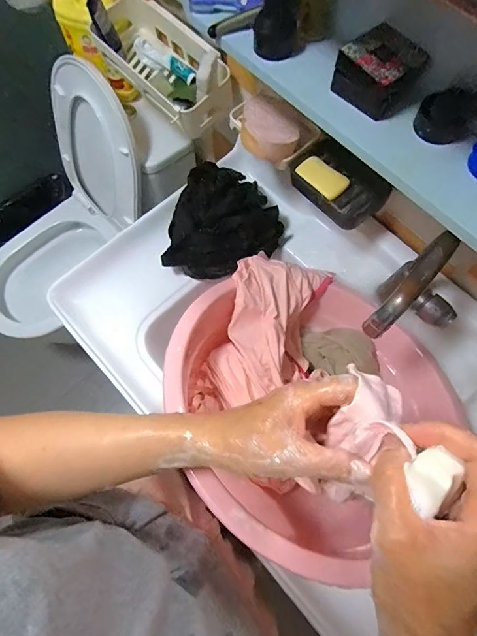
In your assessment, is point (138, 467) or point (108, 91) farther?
point (108, 91)

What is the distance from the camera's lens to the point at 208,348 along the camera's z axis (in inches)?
22.18

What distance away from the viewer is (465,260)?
54.0cm

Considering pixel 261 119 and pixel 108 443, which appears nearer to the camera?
pixel 108 443

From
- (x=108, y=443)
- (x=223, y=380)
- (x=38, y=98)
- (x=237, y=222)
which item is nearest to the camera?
(x=108, y=443)

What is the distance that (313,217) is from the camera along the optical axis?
65.5 cm

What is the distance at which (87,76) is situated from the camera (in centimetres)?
80.3

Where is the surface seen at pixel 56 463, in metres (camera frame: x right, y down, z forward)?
(-0.153, 0.123, 0.311)

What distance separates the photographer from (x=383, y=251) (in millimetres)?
613

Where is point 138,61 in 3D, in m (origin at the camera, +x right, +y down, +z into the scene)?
(-0.202, -0.519, 0.746)

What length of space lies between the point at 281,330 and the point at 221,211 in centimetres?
21.9

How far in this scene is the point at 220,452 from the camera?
295 millimetres

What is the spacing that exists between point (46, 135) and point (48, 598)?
4.460 ft

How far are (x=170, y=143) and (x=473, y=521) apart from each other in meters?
0.89

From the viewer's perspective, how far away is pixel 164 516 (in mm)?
407

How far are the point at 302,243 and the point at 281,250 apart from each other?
38 millimetres

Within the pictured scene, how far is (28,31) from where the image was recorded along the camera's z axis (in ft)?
2.89

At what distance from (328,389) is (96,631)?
0.728 feet

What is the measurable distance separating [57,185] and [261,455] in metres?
1.39

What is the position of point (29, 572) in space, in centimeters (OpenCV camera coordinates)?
(-13.0, 15.8, 22.9)

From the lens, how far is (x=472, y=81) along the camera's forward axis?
14.31 inches

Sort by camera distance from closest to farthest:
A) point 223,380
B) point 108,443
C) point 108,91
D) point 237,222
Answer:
point 108,443
point 223,380
point 237,222
point 108,91

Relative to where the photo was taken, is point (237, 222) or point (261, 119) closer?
point (261, 119)
